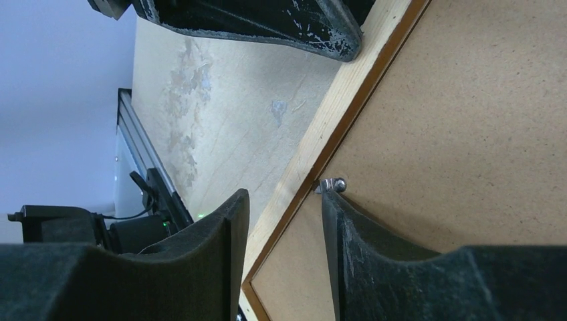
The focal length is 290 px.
depth to point (243, 295) (cm): 21.3
estimated 3D distance, point (91, 99) to point (261, 40) (cm): 47.9
estimated 3D distance, point (35, 229) to point (55, 141) (cm): 30.7
